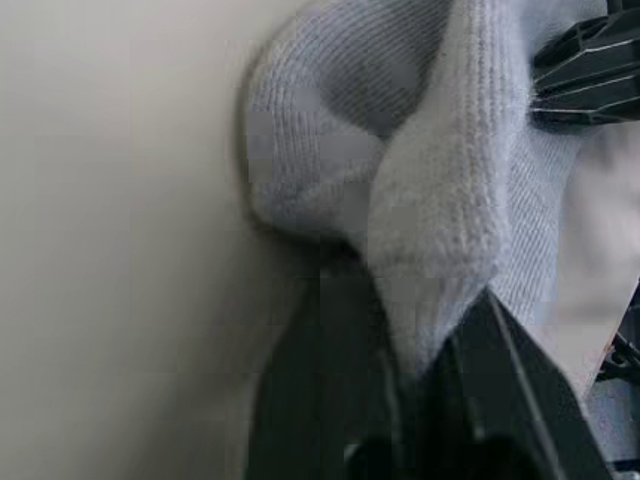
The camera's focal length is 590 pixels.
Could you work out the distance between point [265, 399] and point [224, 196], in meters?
0.034
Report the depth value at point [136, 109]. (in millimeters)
78
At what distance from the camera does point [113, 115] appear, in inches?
3.0
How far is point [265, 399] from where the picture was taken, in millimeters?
63
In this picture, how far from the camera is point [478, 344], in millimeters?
65
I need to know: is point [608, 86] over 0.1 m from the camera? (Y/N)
Y.
